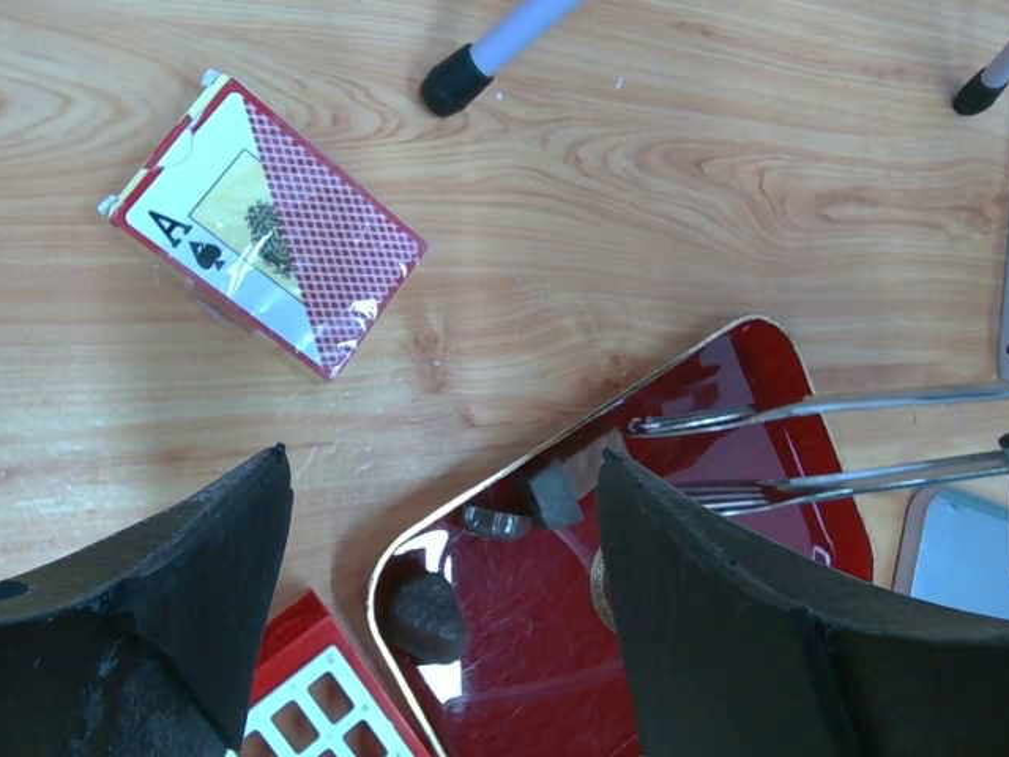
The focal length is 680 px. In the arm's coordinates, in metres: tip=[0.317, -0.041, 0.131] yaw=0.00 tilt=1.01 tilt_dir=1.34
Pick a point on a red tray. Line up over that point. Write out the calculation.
Red tray: at (532, 697)
Going straight down, the gripper lands at: (330, 450)
Offset right in the image ≈ 0.089 m
Offset up in the image ≈ -0.104 m
Image right, in the arm's axes = (cos(yaw), sin(yaw)) = (cos(0.00), sin(0.00)) = (1.000, 0.000)
Image up, in the arm's axes = (-sin(yaw), cos(yaw)) = (0.000, 1.000)
Move = offset right * image right + offset up * image up = 0.089 * (1.000, 0.000) + (-0.104) * (0.000, 1.000) = (0.089, -0.104) m
Target = tip + move = (0.317, -0.041) + (0.089, -0.104) = (0.406, -0.145) m
Distance to move = sqrt(0.089^2 + (-0.104)^2) = 0.137 m
Lined up before the move (within 0.02 m)? 0.137 >= 0.02, so no
